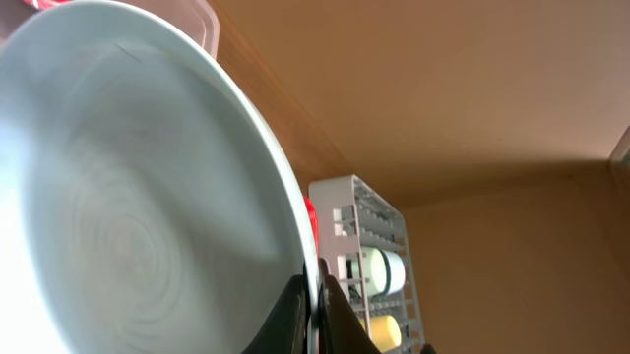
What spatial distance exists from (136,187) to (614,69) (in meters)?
0.921

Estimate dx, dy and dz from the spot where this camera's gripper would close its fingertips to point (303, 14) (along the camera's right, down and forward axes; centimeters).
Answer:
(-2.0, -32.2, 46.4)

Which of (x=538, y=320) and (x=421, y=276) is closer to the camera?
(x=538, y=320)

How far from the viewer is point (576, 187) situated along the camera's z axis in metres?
1.010

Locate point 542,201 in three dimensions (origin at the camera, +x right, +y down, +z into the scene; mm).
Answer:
(744, 76, 1037)

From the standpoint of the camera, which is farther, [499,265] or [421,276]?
[421,276]

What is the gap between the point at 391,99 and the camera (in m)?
0.752

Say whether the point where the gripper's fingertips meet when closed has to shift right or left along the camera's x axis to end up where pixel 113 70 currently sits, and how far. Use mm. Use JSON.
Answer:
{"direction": "left", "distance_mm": 82}

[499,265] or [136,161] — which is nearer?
[136,161]

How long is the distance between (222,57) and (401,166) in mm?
664

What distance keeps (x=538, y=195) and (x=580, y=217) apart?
12.5 centimetres

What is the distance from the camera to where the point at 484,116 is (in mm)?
799

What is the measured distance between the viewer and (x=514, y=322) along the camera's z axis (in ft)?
3.136

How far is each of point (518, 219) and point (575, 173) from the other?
0.237 m

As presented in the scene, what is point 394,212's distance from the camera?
1.006 metres

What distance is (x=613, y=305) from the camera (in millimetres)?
869

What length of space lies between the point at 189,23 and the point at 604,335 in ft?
3.959

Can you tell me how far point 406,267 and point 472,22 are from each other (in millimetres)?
732

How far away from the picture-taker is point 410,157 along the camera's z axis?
0.966m

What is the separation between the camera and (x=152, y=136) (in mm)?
137

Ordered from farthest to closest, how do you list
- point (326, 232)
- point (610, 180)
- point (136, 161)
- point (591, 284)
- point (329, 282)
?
point (610, 180), point (591, 284), point (326, 232), point (136, 161), point (329, 282)

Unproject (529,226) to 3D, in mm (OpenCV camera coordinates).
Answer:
(694, 159, 1030)

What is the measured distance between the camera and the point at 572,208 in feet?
3.252

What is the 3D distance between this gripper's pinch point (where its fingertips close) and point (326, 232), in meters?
0.564

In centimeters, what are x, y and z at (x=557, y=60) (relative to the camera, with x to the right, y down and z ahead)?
(49.6, -24.1, 64.8)

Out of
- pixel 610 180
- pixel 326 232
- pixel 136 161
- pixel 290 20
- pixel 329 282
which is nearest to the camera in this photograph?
pixel 329 282

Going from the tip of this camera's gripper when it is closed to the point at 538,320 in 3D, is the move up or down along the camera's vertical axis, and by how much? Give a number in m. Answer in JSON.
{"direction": "down", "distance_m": 0.385}
